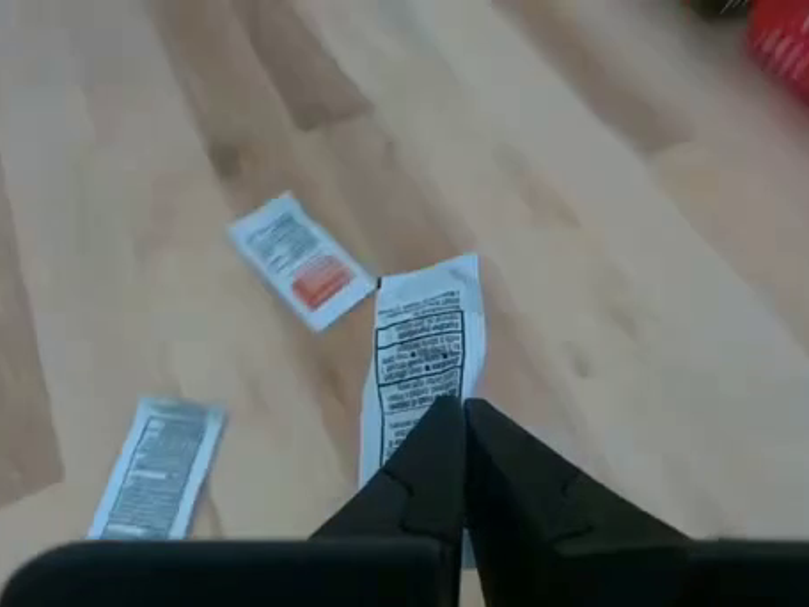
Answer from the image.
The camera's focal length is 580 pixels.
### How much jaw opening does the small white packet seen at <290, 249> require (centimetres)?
3.1 cm

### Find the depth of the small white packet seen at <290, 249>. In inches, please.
9.4 in

